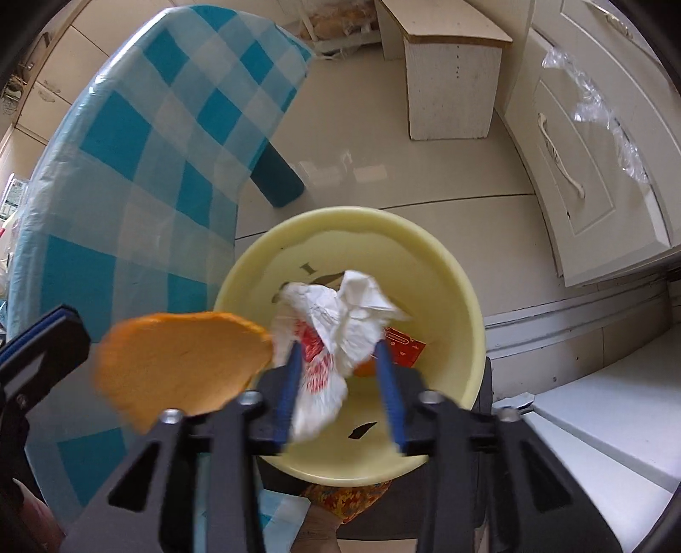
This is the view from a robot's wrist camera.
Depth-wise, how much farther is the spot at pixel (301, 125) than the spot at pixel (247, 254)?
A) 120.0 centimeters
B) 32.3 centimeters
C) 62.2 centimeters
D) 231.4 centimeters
B) 32.3 centimeters
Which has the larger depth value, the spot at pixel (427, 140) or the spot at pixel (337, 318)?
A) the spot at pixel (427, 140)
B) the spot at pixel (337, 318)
A) the spot at pixel (427, 140)
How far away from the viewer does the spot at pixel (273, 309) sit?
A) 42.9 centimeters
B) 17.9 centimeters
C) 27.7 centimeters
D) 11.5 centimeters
C) 27.7 centimeters
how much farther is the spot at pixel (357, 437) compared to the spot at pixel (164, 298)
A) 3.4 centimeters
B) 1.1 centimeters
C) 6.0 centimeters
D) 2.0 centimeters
C) 6.0 centimeters
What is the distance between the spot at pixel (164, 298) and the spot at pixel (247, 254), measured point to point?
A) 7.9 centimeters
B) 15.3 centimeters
A) 7.9 centimeters
